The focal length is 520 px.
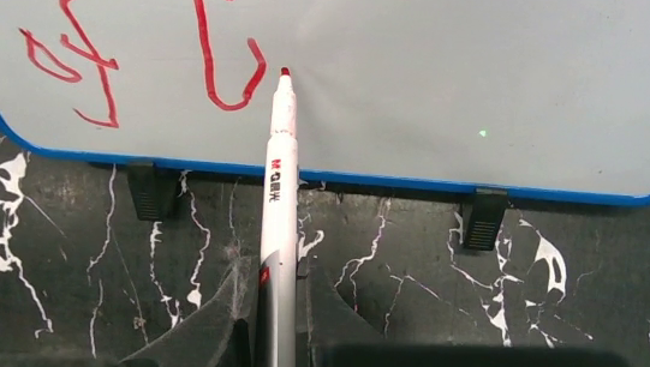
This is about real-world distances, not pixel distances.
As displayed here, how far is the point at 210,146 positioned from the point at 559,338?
17.6 cm

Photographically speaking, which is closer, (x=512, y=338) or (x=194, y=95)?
(x=194, y=95)

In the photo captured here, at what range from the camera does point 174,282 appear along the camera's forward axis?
0.256 metres

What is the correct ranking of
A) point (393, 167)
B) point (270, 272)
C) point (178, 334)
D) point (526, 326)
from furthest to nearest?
1. point (526, 326)
2. point (393, 167)
3. point (270, 272)
4. point (178, 334)

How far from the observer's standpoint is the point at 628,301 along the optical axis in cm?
23.1

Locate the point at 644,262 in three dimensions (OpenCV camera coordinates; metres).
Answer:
(0.142, 0.035, 0.232)

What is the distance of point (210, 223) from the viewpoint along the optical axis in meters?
0.257

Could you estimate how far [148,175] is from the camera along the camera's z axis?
233 millimetres

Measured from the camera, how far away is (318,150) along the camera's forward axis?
214mm

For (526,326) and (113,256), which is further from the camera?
(113,256)

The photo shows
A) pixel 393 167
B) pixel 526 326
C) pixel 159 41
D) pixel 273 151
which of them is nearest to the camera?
pixel 273 151

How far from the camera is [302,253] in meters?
0.250

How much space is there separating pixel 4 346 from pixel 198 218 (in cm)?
12.5

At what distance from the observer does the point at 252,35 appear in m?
0.180

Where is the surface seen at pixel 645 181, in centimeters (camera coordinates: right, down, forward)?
(12.2, 0.0, 20.2)

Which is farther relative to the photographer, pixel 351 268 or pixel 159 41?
pixel 351 268

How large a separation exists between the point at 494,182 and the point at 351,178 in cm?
5.8

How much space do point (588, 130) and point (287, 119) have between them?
107mm

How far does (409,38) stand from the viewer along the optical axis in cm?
17.2

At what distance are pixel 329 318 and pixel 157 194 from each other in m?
0.165

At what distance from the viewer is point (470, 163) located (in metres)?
0.207

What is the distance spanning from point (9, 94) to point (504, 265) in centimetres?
23.1

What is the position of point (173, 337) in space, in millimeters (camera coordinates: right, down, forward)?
(-26, 27, 88)
